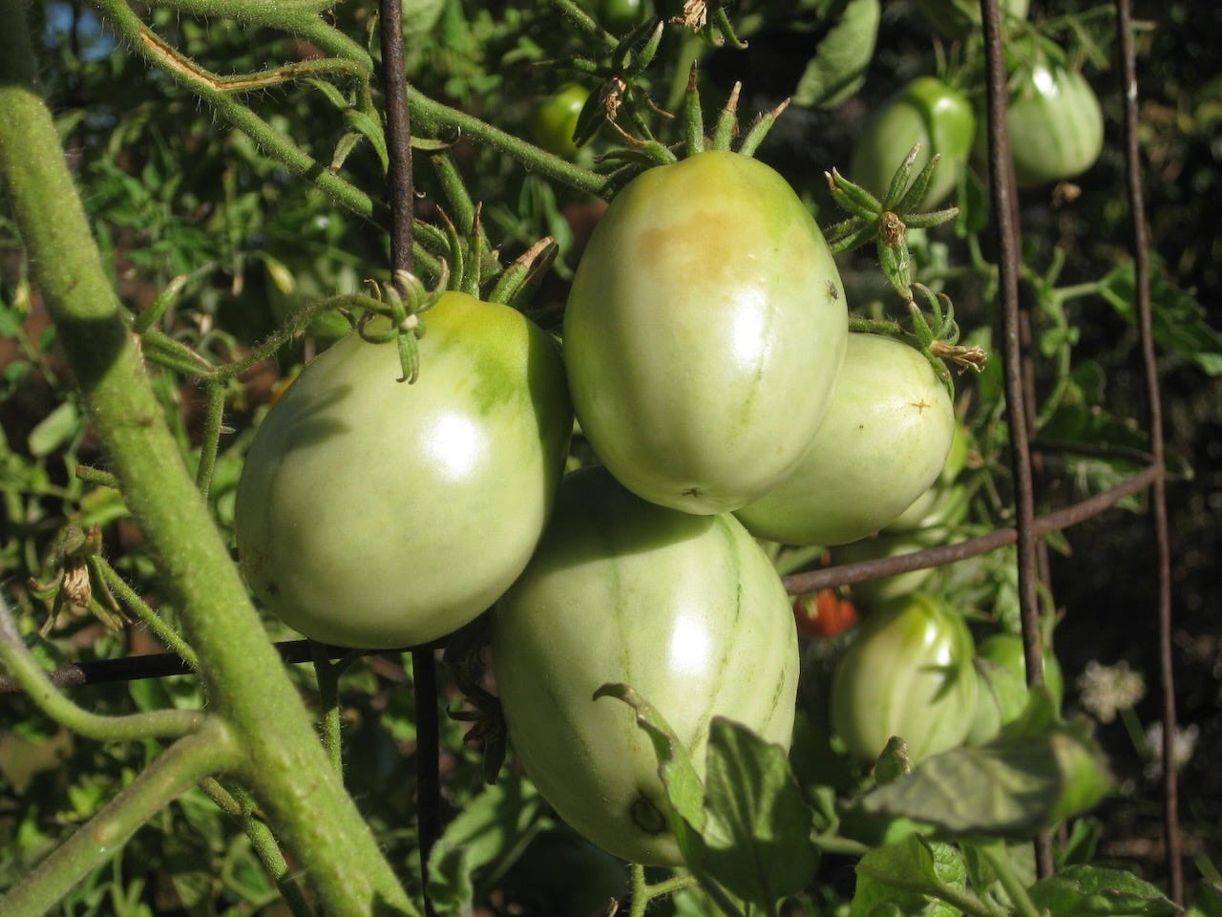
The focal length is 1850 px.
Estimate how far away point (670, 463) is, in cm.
32.8
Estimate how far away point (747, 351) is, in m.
0.323
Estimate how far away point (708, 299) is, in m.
0.323
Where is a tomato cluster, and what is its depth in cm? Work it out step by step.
Location: (651, 515)
Endpoints: (236, 527), (957, 459)
Apparent size = sqrt((957 - 236)^2 + (527 - 459)^2) = 724 px
Real size: about 13.1 cm
Distance = focal length * real size / apparent size = 1850 * 13.1 / 724 = 33.5 cm
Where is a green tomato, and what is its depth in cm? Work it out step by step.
Location: (640, 640)
Endpoints: (596, 842), (672, 511)
Apparent size = sqrt((672 - 596)^2 + (842 - 511)^2) = 340 px
Real size: about 6.3 cm
Distance = focal length * real size / apparent size = 1850 * 6.3 / 340 = 34.3 cm
